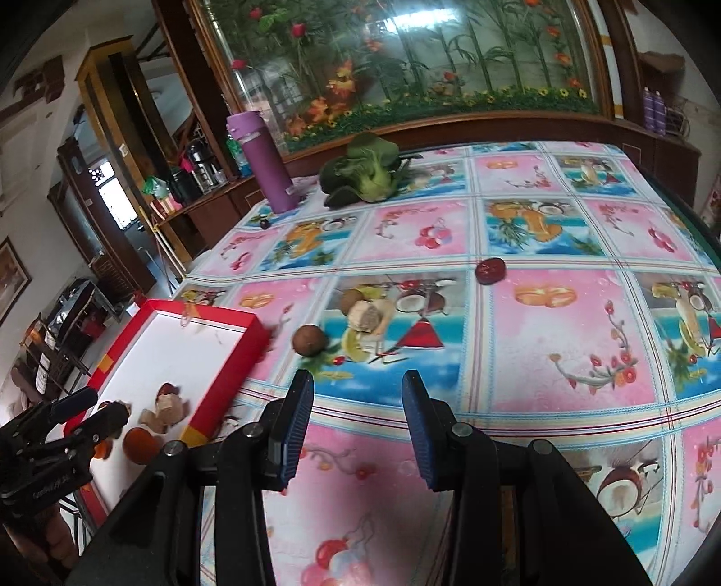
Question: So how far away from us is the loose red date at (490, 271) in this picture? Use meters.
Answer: 0.198m

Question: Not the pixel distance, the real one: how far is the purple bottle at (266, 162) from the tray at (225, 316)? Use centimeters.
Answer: 33.6cm

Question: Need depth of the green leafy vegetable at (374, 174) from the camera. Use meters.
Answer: 0.363m

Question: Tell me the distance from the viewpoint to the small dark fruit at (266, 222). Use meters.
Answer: 0.467m

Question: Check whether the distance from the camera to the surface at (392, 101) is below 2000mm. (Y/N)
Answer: Y

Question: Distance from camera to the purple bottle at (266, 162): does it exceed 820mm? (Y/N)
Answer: N

